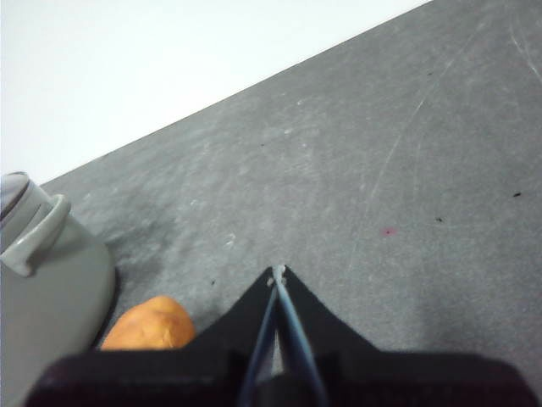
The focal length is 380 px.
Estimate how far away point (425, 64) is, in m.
0.476
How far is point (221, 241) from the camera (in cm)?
38.7
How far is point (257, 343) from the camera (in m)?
0.085
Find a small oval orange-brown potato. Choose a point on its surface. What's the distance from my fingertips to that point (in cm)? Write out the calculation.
Where the fingertips would meet: at (277, 276), depth ≈ 13.4 cm
Small oval orange-brown potato: at (151, 326), depth ≈ 22.6 cm
Forward = object depth - fingertip depth = 22.6 - 13.4 = 9.2 cm
Right of the fingertips ≈ -7.4 cm
Down from the fingertips ≈ 4.7 cm
Distance = √(forward² + right² + down²) = √(9.2² + (-7.4)² + 4.7²) = 12.7 cm
